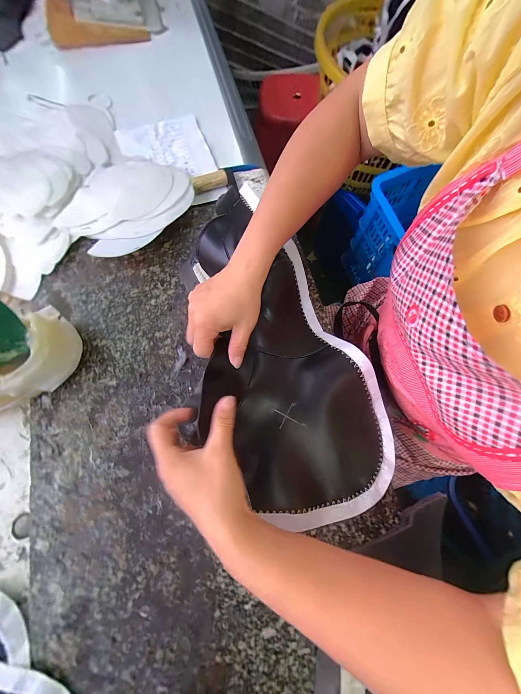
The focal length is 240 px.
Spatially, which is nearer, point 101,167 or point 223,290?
point 223,290

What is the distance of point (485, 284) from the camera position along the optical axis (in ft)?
0.580

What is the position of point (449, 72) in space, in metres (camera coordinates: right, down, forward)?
(0.131, -0.190, 0.165)

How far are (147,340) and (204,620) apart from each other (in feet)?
0.981

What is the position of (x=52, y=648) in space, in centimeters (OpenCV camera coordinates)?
(-19.2, 27.7, 21.9)

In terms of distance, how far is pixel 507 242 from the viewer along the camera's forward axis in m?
0.151

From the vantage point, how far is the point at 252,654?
22.6 cm

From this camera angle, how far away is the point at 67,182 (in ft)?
1.205

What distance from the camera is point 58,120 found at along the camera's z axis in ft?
1.457

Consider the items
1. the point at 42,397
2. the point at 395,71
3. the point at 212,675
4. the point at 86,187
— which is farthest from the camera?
the point at 86,187

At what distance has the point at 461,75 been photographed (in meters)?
0.156

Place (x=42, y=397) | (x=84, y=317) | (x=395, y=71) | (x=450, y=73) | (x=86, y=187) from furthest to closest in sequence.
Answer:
(x=86, y=187)
(x=84, y=317)
(x=42, y=397)
(x=395, y=71)
(x=450, y=73)

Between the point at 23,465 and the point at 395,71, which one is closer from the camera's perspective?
the point at 395,71

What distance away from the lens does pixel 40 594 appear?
9.09 inches

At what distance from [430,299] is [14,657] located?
0.462 metres

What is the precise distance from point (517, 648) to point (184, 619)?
10.05 inches

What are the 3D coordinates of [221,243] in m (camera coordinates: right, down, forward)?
(-0.048, -0.128, 0.295)

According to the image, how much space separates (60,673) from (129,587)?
0.079 meters

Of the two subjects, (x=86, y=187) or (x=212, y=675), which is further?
(x=86, y=187)

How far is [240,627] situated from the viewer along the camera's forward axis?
9.09 inches

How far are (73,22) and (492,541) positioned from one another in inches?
66.38

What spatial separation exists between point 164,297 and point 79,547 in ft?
0.958

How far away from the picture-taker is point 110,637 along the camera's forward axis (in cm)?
22.4
